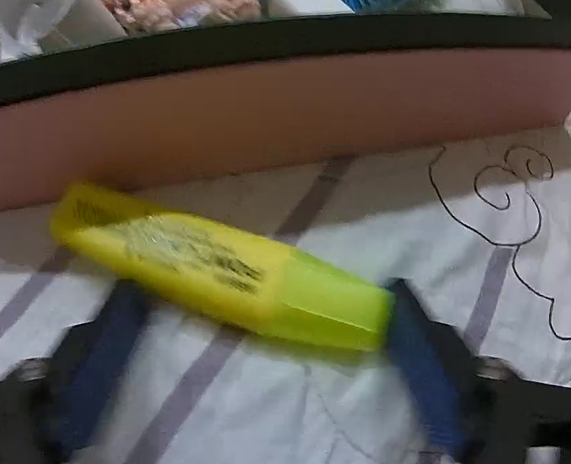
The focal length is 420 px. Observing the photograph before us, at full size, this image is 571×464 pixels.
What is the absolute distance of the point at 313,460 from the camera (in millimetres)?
98

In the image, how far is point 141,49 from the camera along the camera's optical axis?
95 millimetres

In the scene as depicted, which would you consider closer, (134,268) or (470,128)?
(134,268)

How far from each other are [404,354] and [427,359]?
0.047 ft

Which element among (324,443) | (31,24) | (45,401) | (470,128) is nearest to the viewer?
(45,401)

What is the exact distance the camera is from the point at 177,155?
0.422 feet

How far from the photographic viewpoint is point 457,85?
0.429 feet

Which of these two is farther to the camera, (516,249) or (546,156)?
(546,156)

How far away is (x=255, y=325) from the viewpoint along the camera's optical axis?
10.7 centimetres

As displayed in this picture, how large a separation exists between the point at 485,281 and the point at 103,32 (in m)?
0.155

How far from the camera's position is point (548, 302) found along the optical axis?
0.124 metres

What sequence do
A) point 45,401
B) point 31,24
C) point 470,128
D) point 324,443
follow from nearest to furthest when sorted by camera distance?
point 45,401 < point 324,443 < point 31,24 < point 470,128

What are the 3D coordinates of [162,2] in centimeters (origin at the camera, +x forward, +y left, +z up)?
(13.8, 4.6, 8.7)

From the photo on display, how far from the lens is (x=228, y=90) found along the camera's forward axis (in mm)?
111

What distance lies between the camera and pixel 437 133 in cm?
15.1

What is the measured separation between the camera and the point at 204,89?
10.9cm

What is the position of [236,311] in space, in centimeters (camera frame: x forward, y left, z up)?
(10.6, 1.2, -2.1)

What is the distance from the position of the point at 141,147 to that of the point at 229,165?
3.1cm

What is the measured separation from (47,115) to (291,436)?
0.110m

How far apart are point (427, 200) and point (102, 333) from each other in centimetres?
11.2

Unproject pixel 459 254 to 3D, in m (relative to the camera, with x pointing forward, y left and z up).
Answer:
(0.132, -0.058, -0.009)

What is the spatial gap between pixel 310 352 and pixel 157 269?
0.156 ft

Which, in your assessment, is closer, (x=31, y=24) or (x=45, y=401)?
(x=45, y=401)
